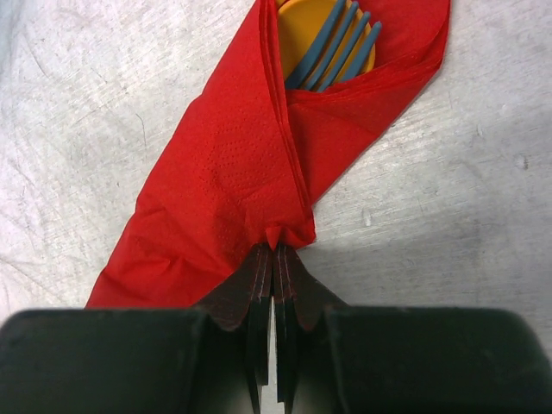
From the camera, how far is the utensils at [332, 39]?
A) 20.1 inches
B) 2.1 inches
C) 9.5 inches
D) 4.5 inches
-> D) 4.5 inches
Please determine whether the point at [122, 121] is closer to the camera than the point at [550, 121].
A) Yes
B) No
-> B) No
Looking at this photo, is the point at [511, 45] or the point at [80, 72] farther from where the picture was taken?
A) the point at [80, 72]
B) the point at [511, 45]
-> A) the point at [80, 72]
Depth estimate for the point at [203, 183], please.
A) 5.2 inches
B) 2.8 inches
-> A) 5.2 inches
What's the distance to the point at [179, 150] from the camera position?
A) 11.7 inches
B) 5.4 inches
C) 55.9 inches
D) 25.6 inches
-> B) 5.4 inches
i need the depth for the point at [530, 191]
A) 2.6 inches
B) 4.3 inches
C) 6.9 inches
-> B) 4.3 inches
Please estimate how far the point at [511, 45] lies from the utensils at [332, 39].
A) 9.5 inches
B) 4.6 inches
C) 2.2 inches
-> C) 2.2 inches
